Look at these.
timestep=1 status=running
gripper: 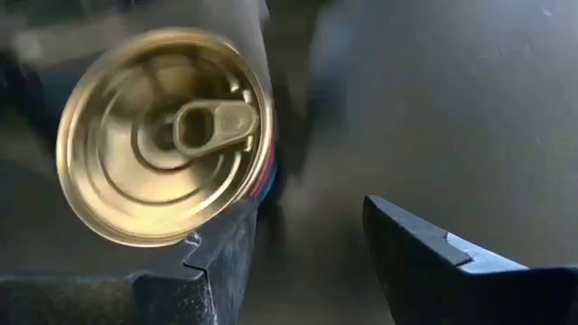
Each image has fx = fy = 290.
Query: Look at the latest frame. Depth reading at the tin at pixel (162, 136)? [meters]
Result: 0.132 m.
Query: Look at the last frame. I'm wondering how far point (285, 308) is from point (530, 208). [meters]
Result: 0.117 m.
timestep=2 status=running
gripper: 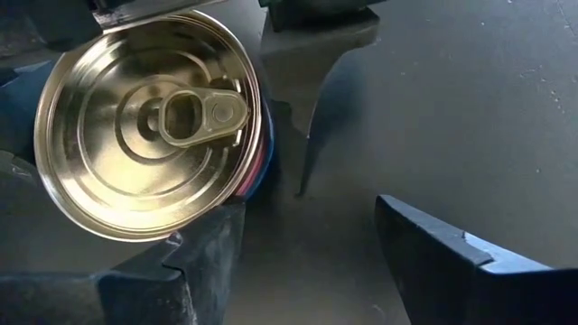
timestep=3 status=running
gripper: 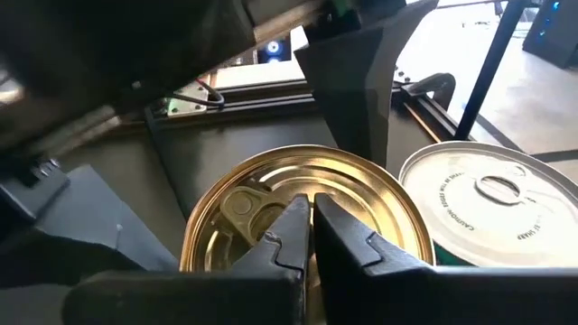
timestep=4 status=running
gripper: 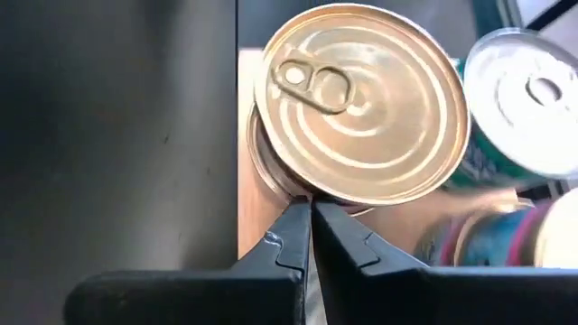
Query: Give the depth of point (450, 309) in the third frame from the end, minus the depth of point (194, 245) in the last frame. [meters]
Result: -0.146 m.
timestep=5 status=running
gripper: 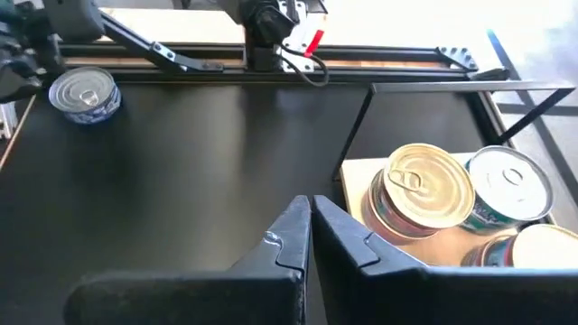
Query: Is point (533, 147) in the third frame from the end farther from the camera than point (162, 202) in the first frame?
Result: Yes.
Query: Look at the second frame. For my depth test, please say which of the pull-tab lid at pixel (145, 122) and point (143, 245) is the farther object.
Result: Point (143, 245).
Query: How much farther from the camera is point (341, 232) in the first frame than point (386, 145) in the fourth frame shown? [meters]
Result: 0.022 m.
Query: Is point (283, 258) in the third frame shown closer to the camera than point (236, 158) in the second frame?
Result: Yes.
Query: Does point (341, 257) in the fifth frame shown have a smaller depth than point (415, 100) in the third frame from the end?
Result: Yes.
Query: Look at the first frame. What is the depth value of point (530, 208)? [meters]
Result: 0.129 m.
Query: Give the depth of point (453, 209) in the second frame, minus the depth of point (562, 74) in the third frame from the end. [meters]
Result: -1.881 m.
